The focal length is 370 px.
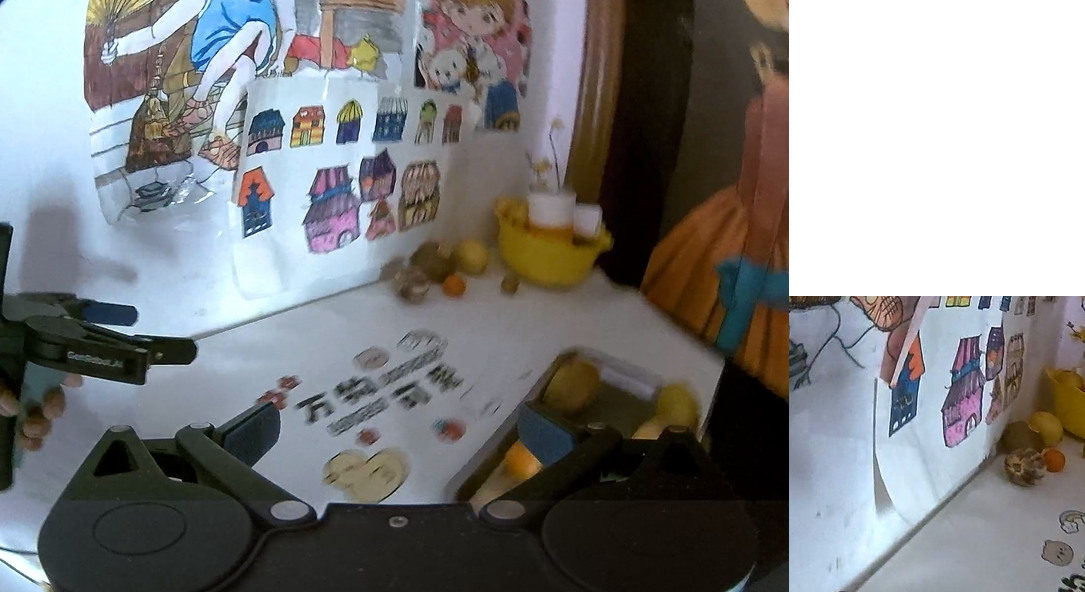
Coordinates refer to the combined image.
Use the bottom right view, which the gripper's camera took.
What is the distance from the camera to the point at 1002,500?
42.9cm

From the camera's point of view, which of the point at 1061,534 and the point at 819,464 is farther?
the point at 1061,534

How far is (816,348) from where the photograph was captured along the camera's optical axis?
199 mm

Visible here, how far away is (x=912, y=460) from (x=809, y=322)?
0.520ft

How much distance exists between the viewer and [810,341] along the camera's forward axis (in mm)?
193

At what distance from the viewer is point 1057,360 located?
734 millimetres

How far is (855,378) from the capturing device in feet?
0.775

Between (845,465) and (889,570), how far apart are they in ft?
0.367

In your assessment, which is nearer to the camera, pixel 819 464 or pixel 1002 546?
pixel 819 464

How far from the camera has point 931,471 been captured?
33.6 cm

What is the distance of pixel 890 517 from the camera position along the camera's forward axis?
31.9 centimetres

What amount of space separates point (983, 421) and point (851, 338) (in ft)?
0.754

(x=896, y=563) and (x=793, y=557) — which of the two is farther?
(x=896, y=563)

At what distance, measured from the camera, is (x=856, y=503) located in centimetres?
27.1

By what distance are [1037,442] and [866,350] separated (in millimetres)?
347

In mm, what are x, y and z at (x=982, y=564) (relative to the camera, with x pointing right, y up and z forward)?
(42, -112, 326)

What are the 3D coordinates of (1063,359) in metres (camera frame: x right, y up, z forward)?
(0.260, 0.185, 0.725)

